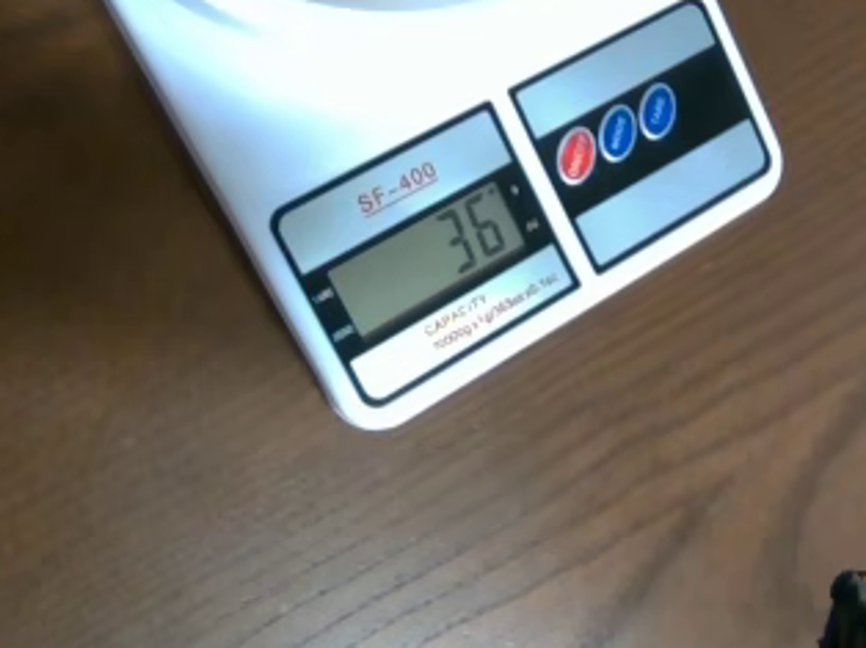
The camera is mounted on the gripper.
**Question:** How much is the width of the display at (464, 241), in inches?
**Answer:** Approx. 0.7 inches.

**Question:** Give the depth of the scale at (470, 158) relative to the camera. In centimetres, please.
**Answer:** Approx. 23.2 centimetres.

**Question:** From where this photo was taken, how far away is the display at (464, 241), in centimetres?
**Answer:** Approx. 23.1 centimetres.

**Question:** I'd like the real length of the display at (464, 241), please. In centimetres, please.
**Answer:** Approx. 5.0 centimetres.

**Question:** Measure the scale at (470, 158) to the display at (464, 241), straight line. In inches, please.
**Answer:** Approx. 0.8 inches.

